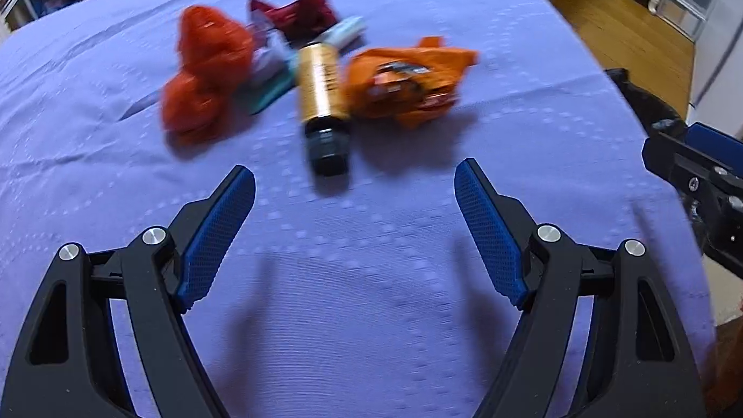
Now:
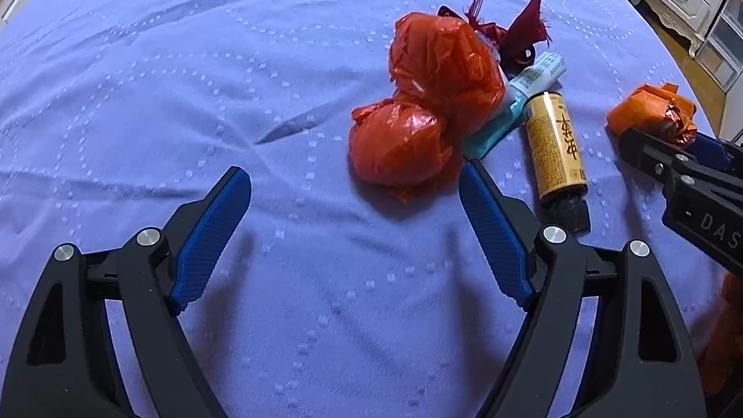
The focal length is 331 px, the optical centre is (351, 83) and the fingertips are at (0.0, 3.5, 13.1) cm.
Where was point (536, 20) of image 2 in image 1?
out of view
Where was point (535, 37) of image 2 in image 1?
[313, 7]
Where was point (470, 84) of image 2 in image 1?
[215, 50]
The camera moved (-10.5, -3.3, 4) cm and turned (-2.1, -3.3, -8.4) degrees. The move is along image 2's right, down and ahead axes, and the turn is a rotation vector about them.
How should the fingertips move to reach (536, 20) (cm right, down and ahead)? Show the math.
In image 1: out of view, so can't triangulate
Depth by eye ≈ 15.8 cm
Right of the camera ≈ 10.1 cm
Down from the camera ≈ -3.5 cm
From the fingertips = (right, down, depth) − fingertips = (10.1, -3.5, 15.8) − (0.0, 3.5, 13.1) = (10.1, -7.0, 2.7) cm
Between the fingers? no
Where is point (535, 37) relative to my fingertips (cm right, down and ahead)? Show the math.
In image 1: (313, 7)
Lens distortion: too large to triangulate
Depth by eye ≈ 16.5 cm
Right of the camera ≈ 10.4 cm
Down from the camera ≈ -2.6 cm
From the fingertips = (right, down, depth) − fingertips = (10.4, -2.6, 16.5) − (0.0, 3.5, 13.1) = (10.4, -6.1, 3.4) cm
Between the fingers? no
